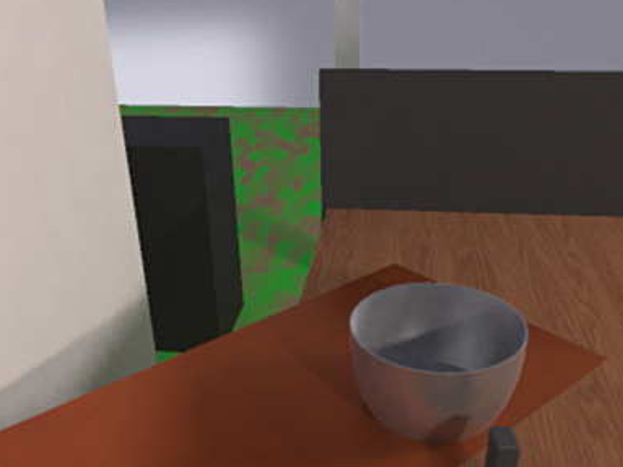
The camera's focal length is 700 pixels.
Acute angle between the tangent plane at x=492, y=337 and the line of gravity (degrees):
10
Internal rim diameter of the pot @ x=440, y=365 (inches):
6.4
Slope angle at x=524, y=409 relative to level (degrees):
1
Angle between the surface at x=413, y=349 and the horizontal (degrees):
69
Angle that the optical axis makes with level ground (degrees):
23
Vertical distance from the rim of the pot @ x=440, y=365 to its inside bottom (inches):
3.4
